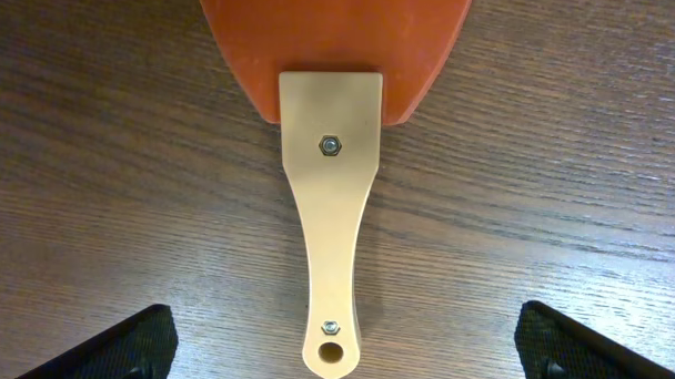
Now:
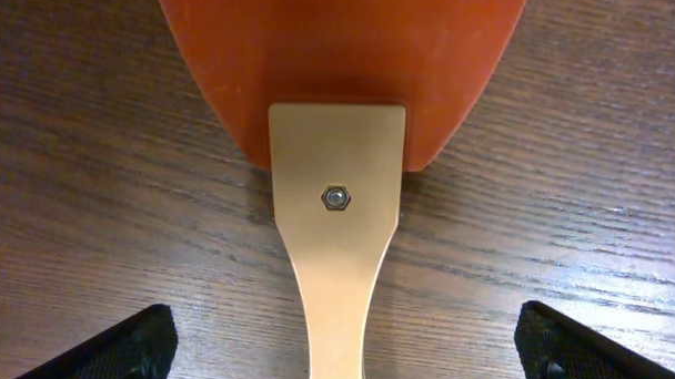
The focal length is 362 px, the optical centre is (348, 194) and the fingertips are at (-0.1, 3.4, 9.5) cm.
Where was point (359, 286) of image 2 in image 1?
[348, 224]
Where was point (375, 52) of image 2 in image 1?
[359, 32]
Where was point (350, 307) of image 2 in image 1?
[341, 243]
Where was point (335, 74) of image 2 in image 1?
[329, 49]
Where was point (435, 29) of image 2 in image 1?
[405, 14]
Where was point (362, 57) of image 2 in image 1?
[349, 36]
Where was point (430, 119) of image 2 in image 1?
[401, 83]
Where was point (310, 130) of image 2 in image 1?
[310, 91]
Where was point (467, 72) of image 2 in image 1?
[429, 47]
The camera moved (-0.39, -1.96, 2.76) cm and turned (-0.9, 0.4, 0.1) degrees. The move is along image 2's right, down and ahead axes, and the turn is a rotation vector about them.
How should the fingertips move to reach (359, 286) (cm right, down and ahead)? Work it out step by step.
In image 1: (348, 224)
Lens distortion: small
Corrected for the turn = (348, 224) rotated by (0.9, -0.4, -0.1) degrees = (346, 218)
Parallax in y = 218 − 286 = -68 px
Pixels from centre = 218 − 194 = 24 px
Depth = (focal length × move down − pixels from centre × move ahead) / parallax = (362 × (-1.96) − 24 × 2.76) / (-68) = (-709.52 − 66.24) / (-68) = -775.76 / (-68) = 11.4 cm
Right of the camera = (x − centre x) × depth / focal length = (359 − 348) × 11.4 / 362 = 0.3 cm
Down from the camera = (y − centre y) × depth / focal length = (286 − 194) × 11.4 / 362 = 2.9 cm
Offset = (right, down, depth) − fingertips = (0.3, 2.9, 11.4) − (-0.1, 3.4, 9.5) = (0.4, -0.5, 1.9) cm
Between the fingers? no
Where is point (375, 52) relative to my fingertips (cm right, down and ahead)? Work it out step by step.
In image 1: (359, 32)
Lens distortion: small
Corrected for the turn = (359, 32) rotated by (0.9, -0.4, -0.1) degrees = (356, 25)
Parallax in y = 25 − 52 = -27 px
Pixels from centre = 25 − 194 = -169 px
Depth = (focal length × move down − pixels from centre × move ahead) / parallax = (362 × (-1.96) − (-169) × 2.76) / (-27) = (-709.52 − (-466.44)) / (-27) = -243.08 / (-27) = 9.0 cm
Right of the camera = (x − centre x) × depth / focal length = (375 − 348) × 9.0 / 362 = 0.7 cm
Down from the camera = (y − centre y) × depth / focal length = (52 − 194) × 9.0 / 362 = -3.5 cm
Offset = (right, down, depth) − fingertips = (0.7, -3.5, 9.0) − (-0.1, 3.4, 9.5) = (0.8, -6.9, -0.5) cm
Between the fingers? no
